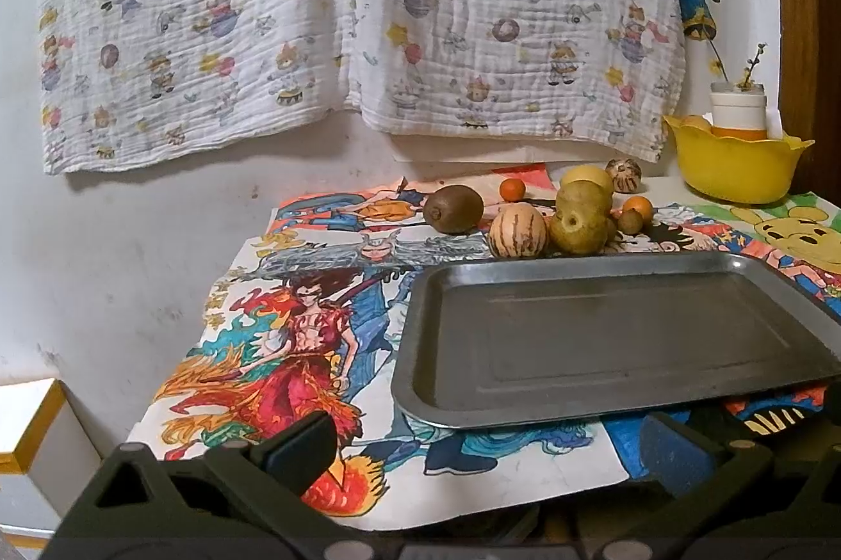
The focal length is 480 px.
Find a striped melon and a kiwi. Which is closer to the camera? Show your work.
Striped melon: at (517, 233), depth ≈ 39.4 cm
Kiwi: at (453, 210), depth ≈ 47.1 cm
Depths: 39.4 < 47.1
Closer to the camera: striped melon
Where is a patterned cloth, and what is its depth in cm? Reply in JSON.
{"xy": [218, 2], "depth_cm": 45.6}
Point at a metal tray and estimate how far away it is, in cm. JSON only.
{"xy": [503, 343], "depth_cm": 31.0}
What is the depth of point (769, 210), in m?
0.56
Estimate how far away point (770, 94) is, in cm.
62.4
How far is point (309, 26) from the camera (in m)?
0.49
